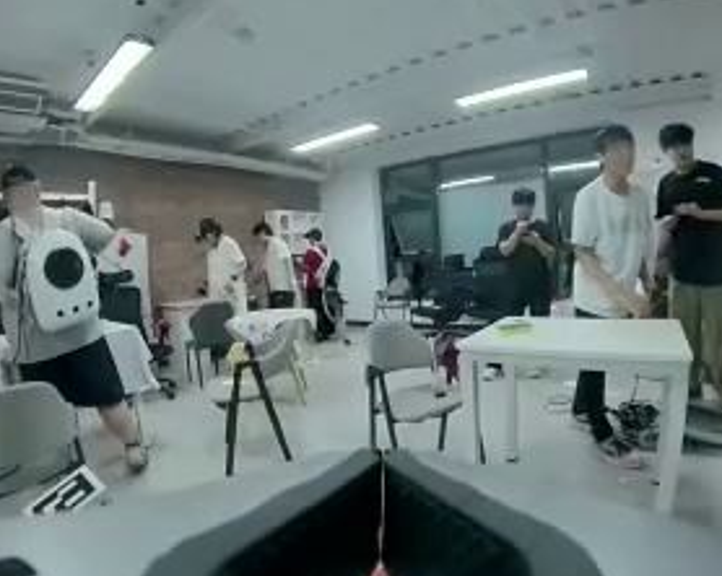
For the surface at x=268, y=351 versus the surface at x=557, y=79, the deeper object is the surface at x=557, y=79.
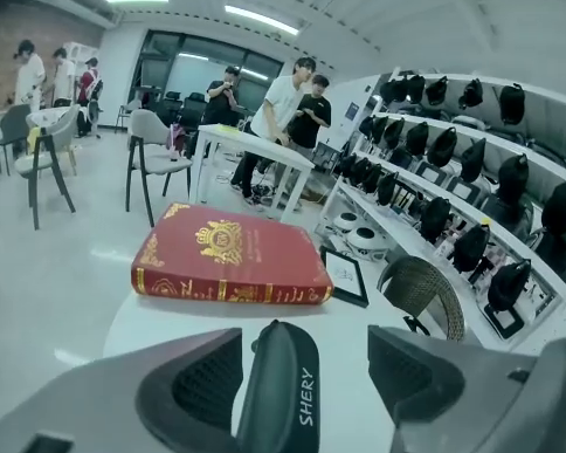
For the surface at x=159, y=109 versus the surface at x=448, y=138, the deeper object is the surface at x=159, y=109.
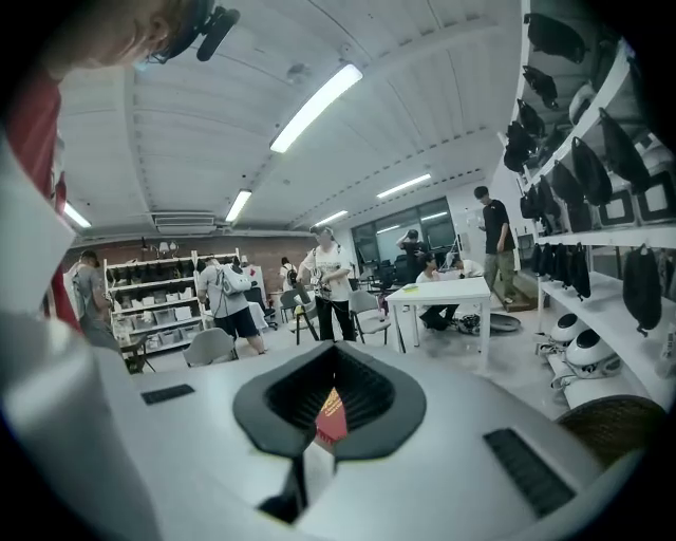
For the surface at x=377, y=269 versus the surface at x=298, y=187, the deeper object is the surface at x=377, y=269.
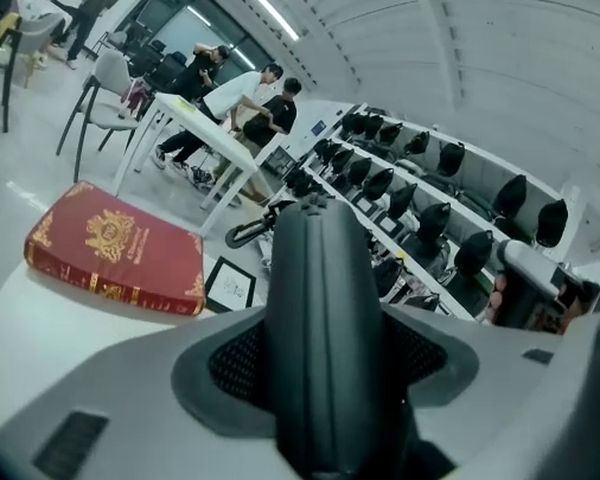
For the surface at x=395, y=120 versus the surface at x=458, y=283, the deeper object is the surface at x=395, y=120.
